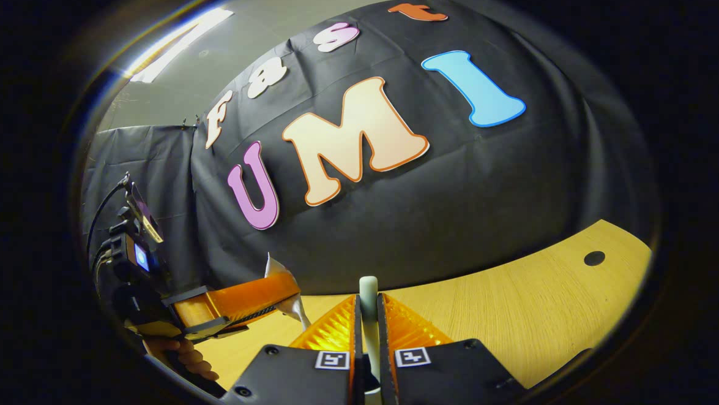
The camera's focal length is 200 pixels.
Could you check which is nearer to the camera, the point at x=293, y=348 or the point at x=418, y=182?
(a) the point at x=293, y=348
(b) the point at x=418, y=182
a
In this picture, how far from the camera is the point at x=272, y=118?
(a) 32 centimetres
(b) 62 centimetres
b
How far into the scene is the point at x=476, y=225, counting from the camera?
(a) 10 centimetres
(b) 39 centimetres
(c) 19 centimetres
(d) 5 centimetres
b
how far is the point at x=272, y=118 from the point at x=293, y=348 in real life
(a) 39 centimetres
(b) 76 centimetres
b
